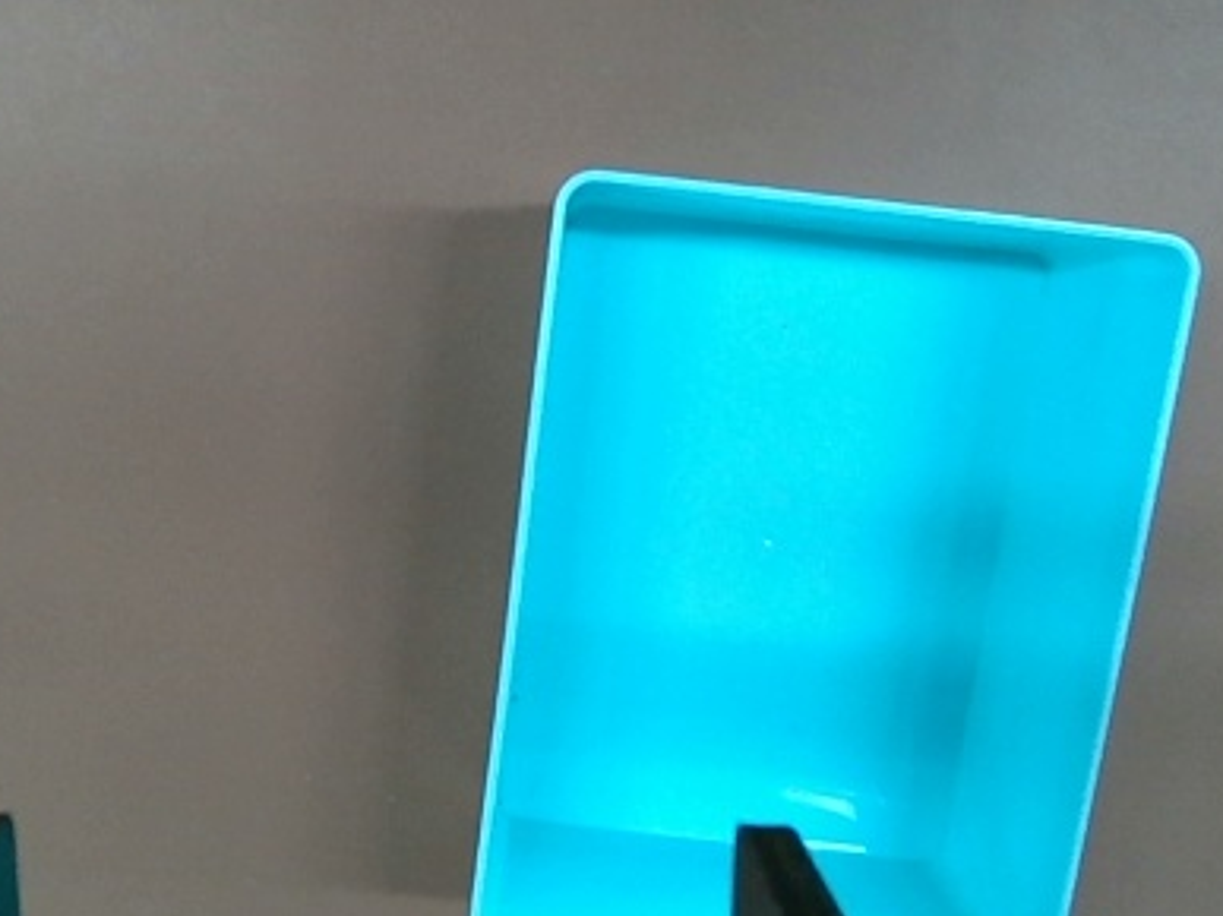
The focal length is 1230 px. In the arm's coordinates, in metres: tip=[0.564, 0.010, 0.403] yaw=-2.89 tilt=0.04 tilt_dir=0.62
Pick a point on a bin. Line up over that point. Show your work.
Bin: pixel (870, 219)
Spot straight below the gripper: (465, 420)
Error right in the image: about 0.163 m
Error up in the image: about 0.088 m
Image right, in the arm's axes = (cos(yaw), sin(yaw)) = (cos(-2.89), sin(-2.89)) = (-0.969, -0.249)
Image up, in the arm's axes = (-sin(yaw), cos(yaw)) = (0.249, -0.969)
Move = error right * image right + error up * image up = 0.163 * (-0.969, -0.249) + 0.088 * (0.249, -0.969) = (-0.136, -0.126) m
Goal = tip + move = (0.564, 0.010) + (-0.136, -0.126) = (0.428, -0.116) m
Distance to move = sqrt((-0.136)^2 + (-0.126)^2) = 0.185 m
Already lined up (within 0.02 m)? 0.185 >= 0.02, so no
